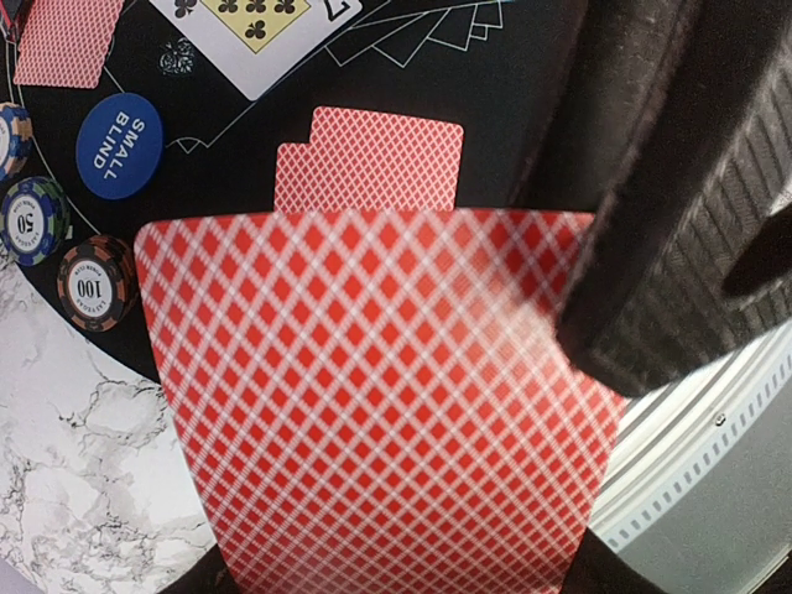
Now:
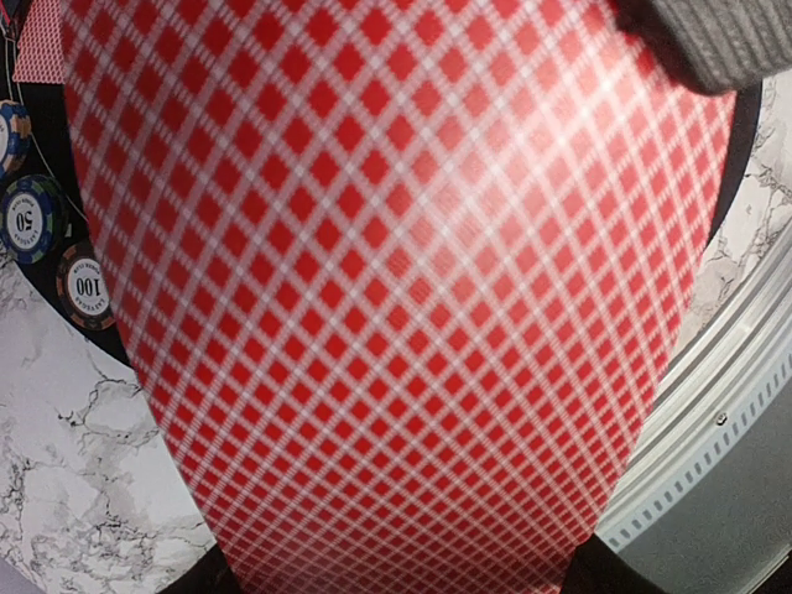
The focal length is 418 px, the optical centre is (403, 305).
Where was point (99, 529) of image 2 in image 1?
[100, 529]
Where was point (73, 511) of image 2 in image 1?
[74, 512]
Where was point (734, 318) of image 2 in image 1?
hidden
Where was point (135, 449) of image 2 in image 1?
[136, 450]
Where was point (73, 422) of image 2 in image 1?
[74, 423]
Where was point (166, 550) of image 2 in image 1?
[166, 550]
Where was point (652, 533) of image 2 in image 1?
[651, 534]
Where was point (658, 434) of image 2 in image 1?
[657, 435]
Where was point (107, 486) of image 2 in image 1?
[107, 487]
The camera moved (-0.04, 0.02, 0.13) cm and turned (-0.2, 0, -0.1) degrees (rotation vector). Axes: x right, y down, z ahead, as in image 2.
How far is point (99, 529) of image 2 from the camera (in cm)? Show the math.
In image 1: (100, 529)
Lens distortion: too large to triangulate
Estimated depth ~ 20.8 cm
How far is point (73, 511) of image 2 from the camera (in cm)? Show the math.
In image 1: (74, 512)
Lens distortion: too large to triangulate
Estimated depth ~ 20.3 cm
